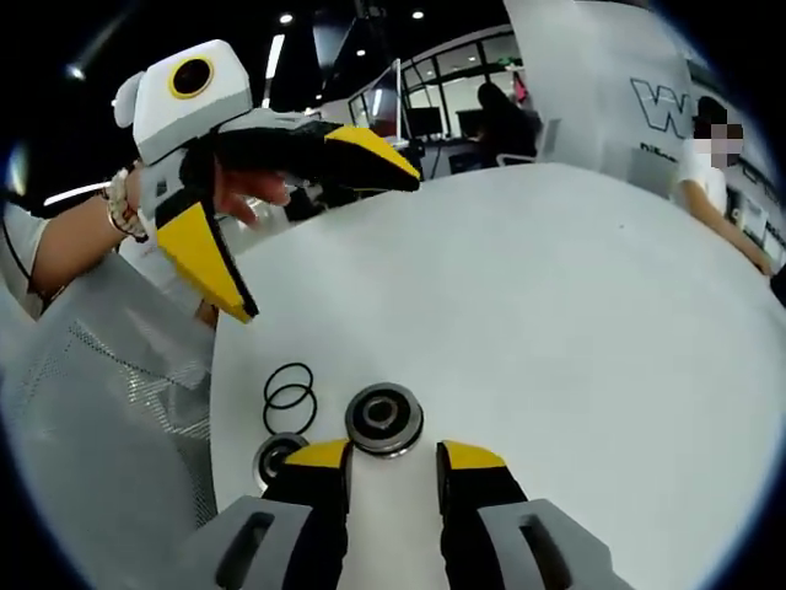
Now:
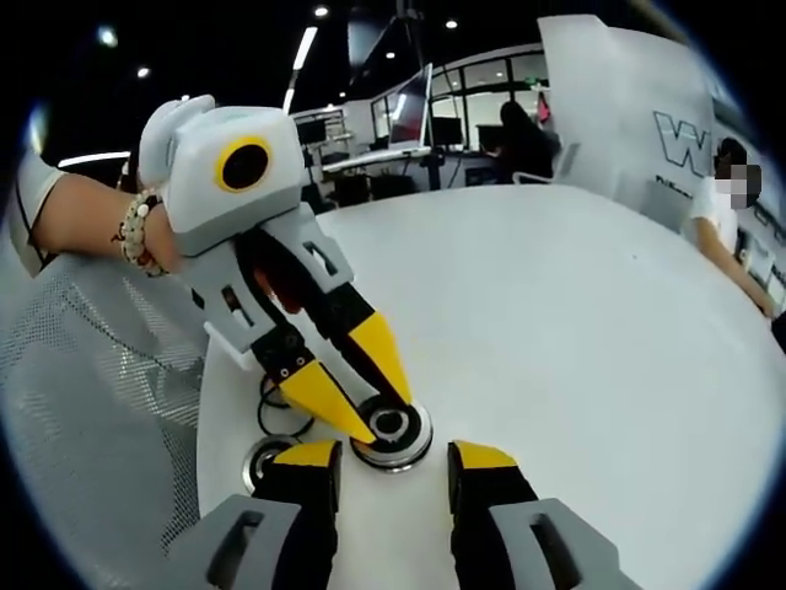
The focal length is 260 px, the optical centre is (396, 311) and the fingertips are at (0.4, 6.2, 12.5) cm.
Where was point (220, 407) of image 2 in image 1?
[228, 413]
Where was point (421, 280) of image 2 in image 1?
[408, 274]
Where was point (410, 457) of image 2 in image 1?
[403, 441]
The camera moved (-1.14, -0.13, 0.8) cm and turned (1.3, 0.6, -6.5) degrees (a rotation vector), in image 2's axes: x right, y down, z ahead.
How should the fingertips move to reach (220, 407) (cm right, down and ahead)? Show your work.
Same point in image 1: (228, 413)
Lens distortion: too large to triangulate
Estimated depth: about 15.0 cm
Right of the camera: about -12.9 cm
Down from the camera: about 7.0 cm
Offset = (right, down, depth) - fingertips = (-12.9, 7.0, 15.0) - (0.4, 6.2, 12.5) = (-13.3, 0.8, 2.5) cm
If I closed now, would that point be between the fingertips? no
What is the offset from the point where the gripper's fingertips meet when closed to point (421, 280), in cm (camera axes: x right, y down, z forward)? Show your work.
Same point in image 1: (408, 274)
Lens distortion: small
Corrected for the turn = (408, 274) rotated by (-1.3, -0.6, 6.5) degrees = (409, 281)
Shift in x = 409 - 421 = -12 px
Pixels from centre = 409 - 396 = 13 px
Depth = (focal length * move right - pixels from centre * move ahead) / shift = (260 * (-1.14) - 13 * 0.8) / (-12) = (-296.4 - 10.4) / (-12) = -306.8 / (-12) = 25.6 cm
Right of the camera = (x - centre x) * depth / focal length = (421 - 396) * 25.6 / 260 = 2.5 cm
Down from the camera = (y - centre y) * depth / focal length = (280 - 311) * 25.6 / 260 = -3.1 cm
Offset = (right, down, depth) - fingertips = (2.5, -3.1, 25.6) - (0.4, 6.2, 12.5) = (2.1, -9.3, 13.1) cm
If I closed now, would that point be between the fingertips? no
